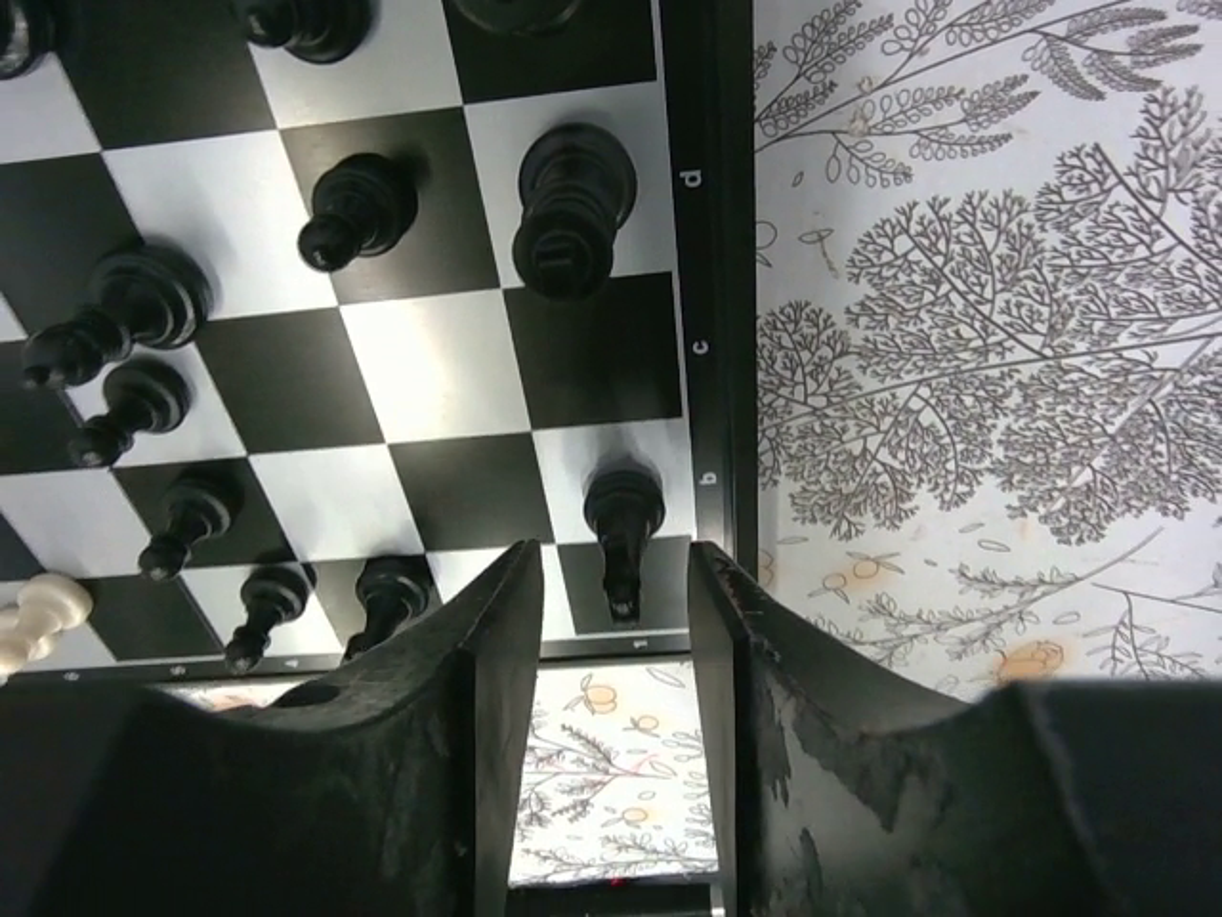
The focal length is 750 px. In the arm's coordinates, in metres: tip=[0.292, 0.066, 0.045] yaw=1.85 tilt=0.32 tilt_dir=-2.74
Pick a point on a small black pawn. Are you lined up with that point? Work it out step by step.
Small black pawn: at (277, 591)
Going straight down, the gripper lands at: (610, 550)
Gap right in the image ≈ -0.081 m
Gap up in the image ≈ -0.024 m
Image right, in the arm's axes = (cos(yaw), sin(yaw)) = (cos(1.85), sin(1.85)) = (-0.276, 0.961)
Image up, in the arm's axes = (-sin(yaw), cos(yaw)) = (-0.961, -0.276)
Move = gap right × image right + gap up × image up = -0.081 × (-0.276, 0.961) + (-0.024) × (-0.961, -0.276) = (0.045, -0.071) m
Goal = tip + move = (0.292, 0.066) + (0.045, -0.071) = (0.337, -0.005) m
Length of the move = √(0.045² + (-0.071)²) = 0.084 m
Lined up (within 0.02 m)? 0.084 ≥ 0.02, so no
